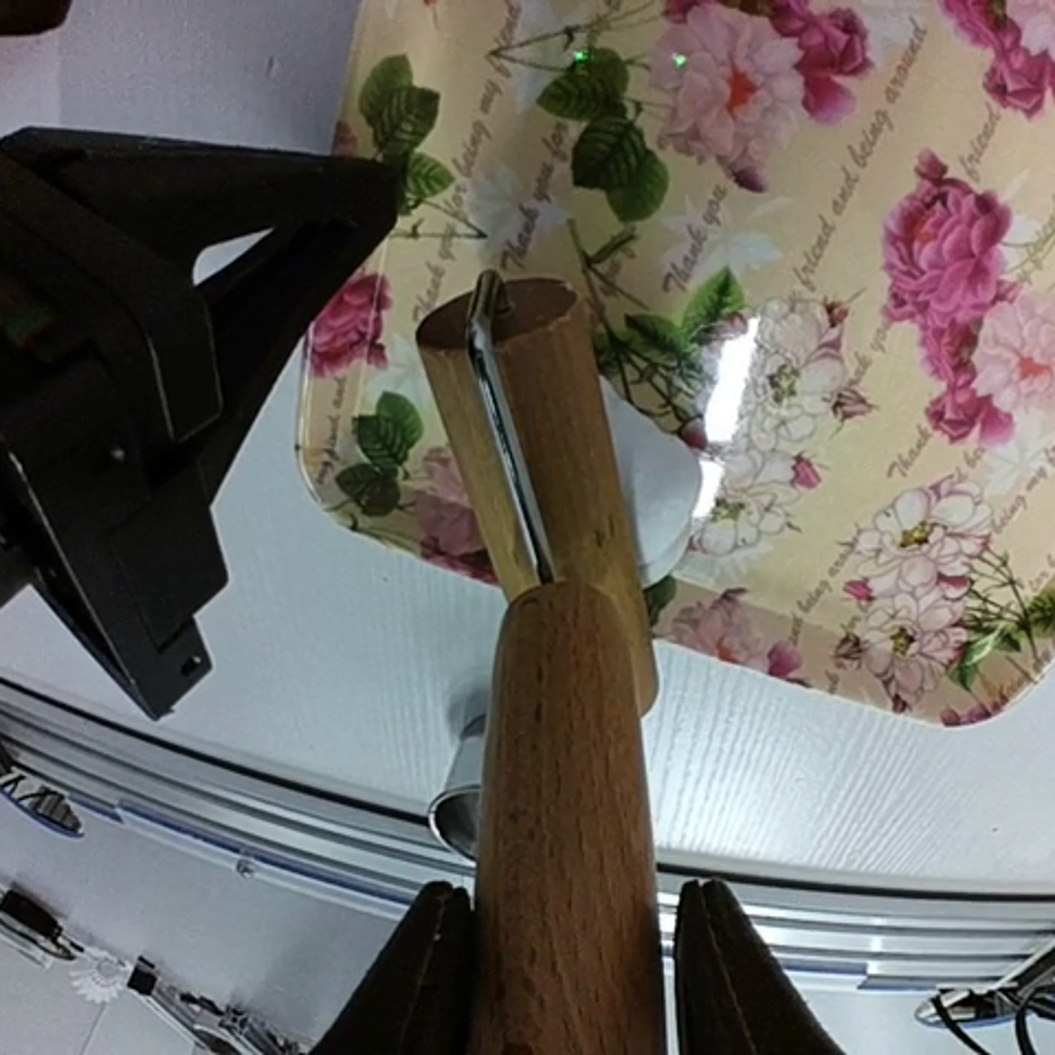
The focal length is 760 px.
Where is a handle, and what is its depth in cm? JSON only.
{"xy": [565, 880], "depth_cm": 8.4}
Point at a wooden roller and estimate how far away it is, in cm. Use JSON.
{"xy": [546, 330], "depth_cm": 12.0}
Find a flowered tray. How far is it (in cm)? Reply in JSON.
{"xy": [946, 264], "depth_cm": 14.2}
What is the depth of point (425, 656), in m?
0.244
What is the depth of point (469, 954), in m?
0.077
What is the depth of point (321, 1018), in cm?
54.1
